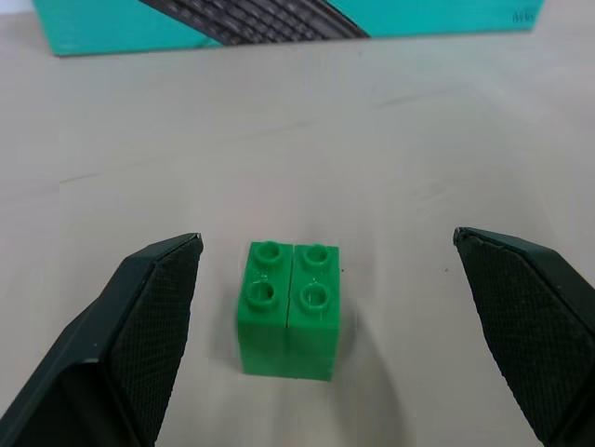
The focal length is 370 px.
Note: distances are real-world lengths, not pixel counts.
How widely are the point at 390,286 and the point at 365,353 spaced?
0.107ft

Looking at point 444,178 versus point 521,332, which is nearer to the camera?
point 521,332

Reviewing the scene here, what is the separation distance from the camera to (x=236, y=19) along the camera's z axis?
347 mm

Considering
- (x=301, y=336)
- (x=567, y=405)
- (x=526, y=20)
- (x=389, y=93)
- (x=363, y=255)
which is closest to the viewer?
(x=567, y=405)

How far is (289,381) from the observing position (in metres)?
0.12

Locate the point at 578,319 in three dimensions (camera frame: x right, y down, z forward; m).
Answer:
(0.046, 0.016, 0.060)

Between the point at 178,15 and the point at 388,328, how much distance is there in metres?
0.33

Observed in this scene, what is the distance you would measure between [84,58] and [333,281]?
0.35 metres

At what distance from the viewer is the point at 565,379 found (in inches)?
2.43

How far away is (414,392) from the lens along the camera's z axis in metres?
0.12

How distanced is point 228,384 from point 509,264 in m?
0.09

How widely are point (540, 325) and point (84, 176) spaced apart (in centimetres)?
22.0

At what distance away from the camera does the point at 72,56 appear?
0.34m

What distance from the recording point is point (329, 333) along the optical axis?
0.11 metres

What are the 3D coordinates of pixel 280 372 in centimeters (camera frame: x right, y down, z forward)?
(-0.6, 5.0, 12.3)

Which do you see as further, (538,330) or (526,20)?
(526,20)

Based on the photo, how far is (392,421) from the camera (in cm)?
11.6

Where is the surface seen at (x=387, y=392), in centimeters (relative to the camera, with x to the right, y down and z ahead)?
(3.0, 5.6, 12.2)

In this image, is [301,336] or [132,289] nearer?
[132,289]

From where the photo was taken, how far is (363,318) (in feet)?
0.47

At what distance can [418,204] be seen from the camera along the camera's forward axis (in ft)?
0.63

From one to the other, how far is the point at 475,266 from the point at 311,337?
49 mm

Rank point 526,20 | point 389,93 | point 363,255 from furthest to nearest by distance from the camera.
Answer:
point 526,20, point 389,93, point 363,255
